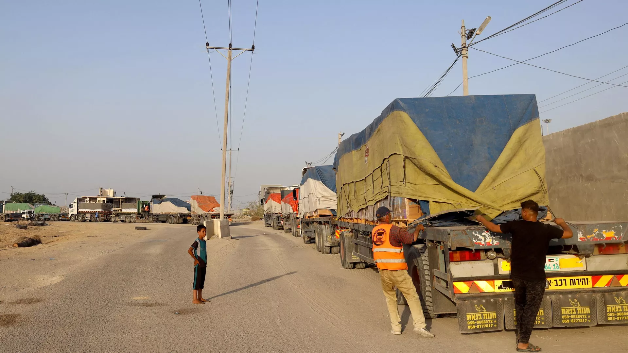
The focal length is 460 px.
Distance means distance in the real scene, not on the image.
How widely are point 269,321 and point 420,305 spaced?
7.41 feet

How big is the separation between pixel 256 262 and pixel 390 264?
9191 millimetres

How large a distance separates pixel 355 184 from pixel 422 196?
4.50m

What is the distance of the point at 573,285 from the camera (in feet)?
18.5

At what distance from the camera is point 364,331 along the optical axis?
623 centimetres

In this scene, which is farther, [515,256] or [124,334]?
[124,334]

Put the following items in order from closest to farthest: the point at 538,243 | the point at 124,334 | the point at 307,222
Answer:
the point at 538,243, the point at 124,334, the point at 307,222

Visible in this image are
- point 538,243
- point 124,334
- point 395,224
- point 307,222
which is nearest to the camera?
point 538,243

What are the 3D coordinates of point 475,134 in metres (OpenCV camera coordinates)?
(2.61, -0.67, 7.46)

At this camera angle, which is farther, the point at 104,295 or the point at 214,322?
the point at 104,295

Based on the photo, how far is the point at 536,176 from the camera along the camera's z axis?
7191 millimetres

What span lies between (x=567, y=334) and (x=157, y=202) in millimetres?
53213

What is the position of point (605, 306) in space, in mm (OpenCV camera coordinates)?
(3545, 1578, 5625)

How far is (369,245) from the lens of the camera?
10055 mm

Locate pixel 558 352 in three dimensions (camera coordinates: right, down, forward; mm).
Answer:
(2667, 1919, 5035)

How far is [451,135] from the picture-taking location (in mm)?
7461

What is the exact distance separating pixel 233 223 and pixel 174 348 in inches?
2083

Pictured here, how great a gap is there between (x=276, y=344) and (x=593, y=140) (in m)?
7.10

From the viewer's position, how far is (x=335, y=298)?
28.2 ft

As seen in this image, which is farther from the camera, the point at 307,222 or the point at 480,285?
the point at 307,222

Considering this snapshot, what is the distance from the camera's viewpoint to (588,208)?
29.3 feet

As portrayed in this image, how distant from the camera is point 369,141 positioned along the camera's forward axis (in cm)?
1023

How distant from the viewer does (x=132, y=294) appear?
9.18m
